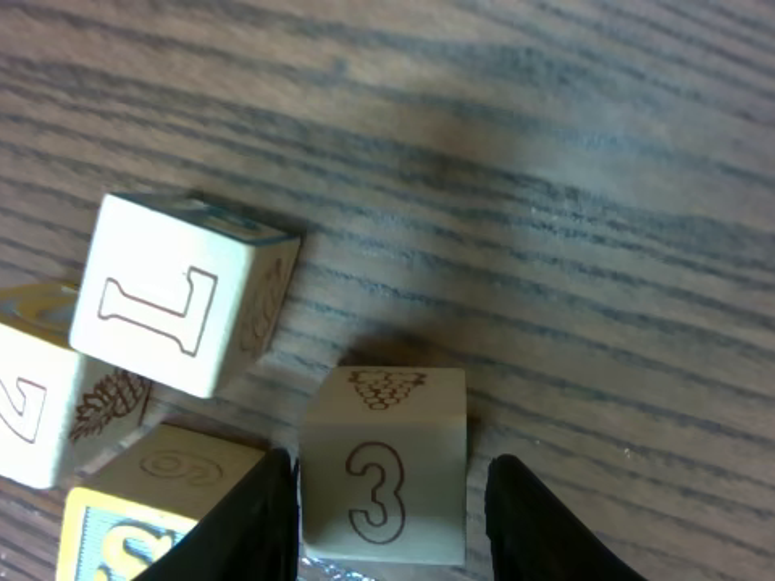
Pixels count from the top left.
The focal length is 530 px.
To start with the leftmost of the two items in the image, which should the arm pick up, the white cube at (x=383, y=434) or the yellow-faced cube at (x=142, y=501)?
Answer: The yellow-faced cube
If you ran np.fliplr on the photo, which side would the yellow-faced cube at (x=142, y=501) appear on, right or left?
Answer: Right
